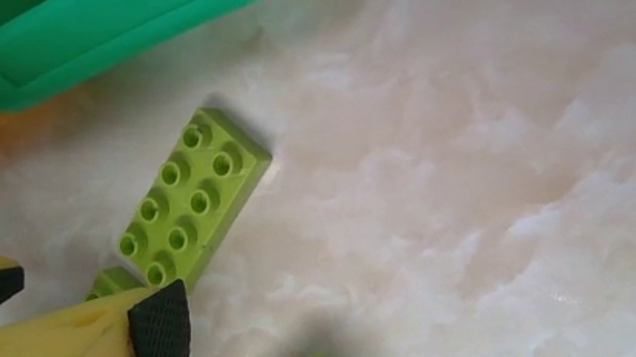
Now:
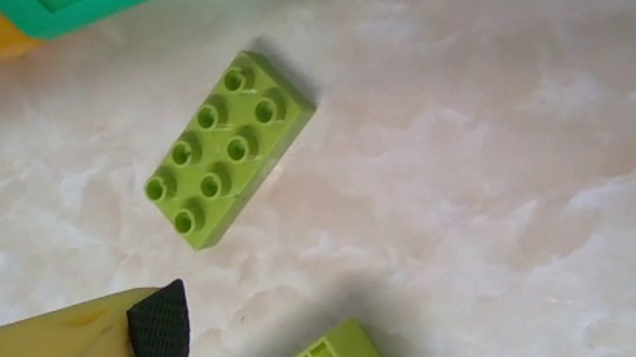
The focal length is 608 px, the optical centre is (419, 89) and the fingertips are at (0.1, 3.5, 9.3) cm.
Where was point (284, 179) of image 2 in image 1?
[248, 227]
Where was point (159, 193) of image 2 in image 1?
[131, 248]
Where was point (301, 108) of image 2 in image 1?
[256, 159]
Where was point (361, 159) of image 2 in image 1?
[316, 202]
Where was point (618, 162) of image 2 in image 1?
[550, 189]
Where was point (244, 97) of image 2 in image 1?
[202, 153]
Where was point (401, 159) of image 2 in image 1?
[353, 199]
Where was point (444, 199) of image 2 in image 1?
[395, 235]
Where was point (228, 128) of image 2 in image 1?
[190, 183]
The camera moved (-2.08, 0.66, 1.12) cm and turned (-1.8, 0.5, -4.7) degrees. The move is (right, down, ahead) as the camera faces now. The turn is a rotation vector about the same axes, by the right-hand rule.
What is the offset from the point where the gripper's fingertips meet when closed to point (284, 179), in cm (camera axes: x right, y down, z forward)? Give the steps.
Match in image 1: (248, 227)
Lens distortion: small
Without the rotation = (248, 227) rotated by (1.8, -0.5, 4.7) degrees = (233, 193)
Disparity in x = 233 - 284 = -51 px
Pixels from centre = 233 - 419 = -186 px
Depth = (focal length * move right - pixels from centre * move ahead) / disparity = (608 * (-2.08) - (-186) * 1.12) / (-51) = (-1264.64 - (-208.32)) / (-51) = -1056.32 / (-51) = 20.7 cm
Right of the camera = (x - centre x) * depth / focal length = (284 - 419) * 20.7 / 608 = -4.6 cm
Down from the camera = (y - centre y) * depth / focal length = (179 - 89) * 20.7 / 608 = 3.1 cm
From the fingertips = (right, down, depth) - fingertips = (-4.6, 3.1, 20.7) - (0.1, 3.5, 9.3) = (-4.7, -0.4, 11.4) cm
Between the fingers? no
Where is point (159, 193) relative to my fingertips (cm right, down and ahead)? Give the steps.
Match in image 1: (131, 248)
Lens distortion: small
Without the rotation = (131, 248) rotated by (1.8, -0.5, 4.7) degrees = (115, 204)
Disparity in x = 115 - 159 = -44 px
Pixels from centre = 115 - 419 = -304 px
Depth = (focal length * move right - pixels from centre * move ahead) / disparity = (608 * (-2.08) - (-304) * 1.12) / (-44) = (-1264.64 - (-340.48)) / (-44) = -924.16 / (-44) = 21.0 cm
Right of the camera = (x - centre x) * depth / focal length = (159 - 419) * 21.0 / 608 = -9.0 cm
Down from the camera = (y - centre y) * depth / focal length = (193 - 89) * 21.0 / 608 = 3.6 cm
From the fingertips = (right, down, depth) - fingertips = (-9.0, 3.6, 21.0) - (0.1, 3.5, 9.3) = (-9.1, 0.1, 11.7) cm
Between the fingers? no
